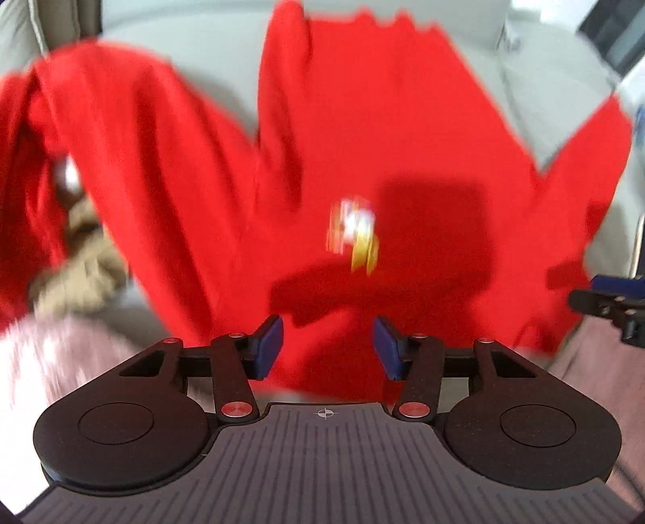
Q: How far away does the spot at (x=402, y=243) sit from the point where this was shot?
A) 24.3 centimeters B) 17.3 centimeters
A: A)
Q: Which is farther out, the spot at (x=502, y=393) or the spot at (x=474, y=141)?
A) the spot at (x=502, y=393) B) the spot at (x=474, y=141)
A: B)
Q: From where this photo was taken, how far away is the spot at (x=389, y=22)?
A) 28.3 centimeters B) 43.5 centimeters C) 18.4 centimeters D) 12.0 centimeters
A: B)
